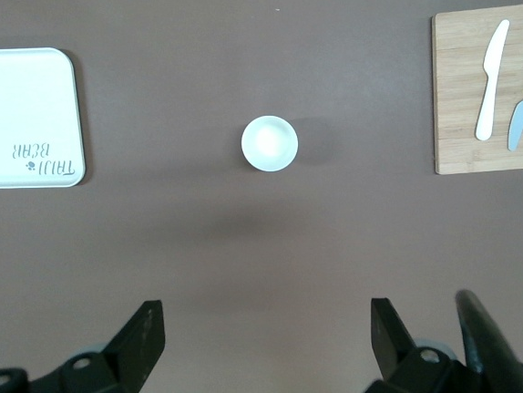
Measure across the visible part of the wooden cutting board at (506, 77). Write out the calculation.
Physical span ~ 23.8 cm
Endpoints: (505, 6), (509, 169)
Span in pixels = sqrt((509 - 505)**2 + (169 - 6)**2) = 163 px
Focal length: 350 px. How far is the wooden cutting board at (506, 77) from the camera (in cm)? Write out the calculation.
Depth = focal length * physical span / span in pixels = 350 * 23.8 / 163 = 51.1 cm
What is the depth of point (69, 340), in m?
0.64
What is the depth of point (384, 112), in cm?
54.8
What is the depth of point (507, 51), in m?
0.51
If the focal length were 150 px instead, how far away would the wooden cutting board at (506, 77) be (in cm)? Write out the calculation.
Depth = focal length * physical span / span in pixels = 150 * 23.8 / 163 = 21.9 cm
